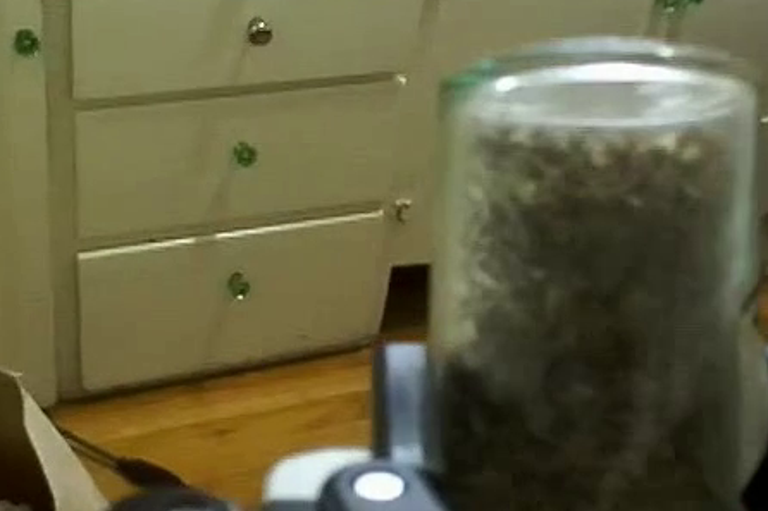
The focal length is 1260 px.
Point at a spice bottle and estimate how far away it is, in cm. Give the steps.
Pixel: (598, 245)
Edge pixels: (427, 354), (767, 371)
Size in the image = sqrt((767 - 427)**2 + (371 - 354)**2) = 340 px
Physical size ~ 4.2 cm
Distance from the camera = focal length * physical size / size in the image = 1260 * 4.2 / 340 = 15.6 cm
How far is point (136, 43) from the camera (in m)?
1.52
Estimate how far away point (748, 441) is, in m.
0.15
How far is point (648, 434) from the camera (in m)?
0.15
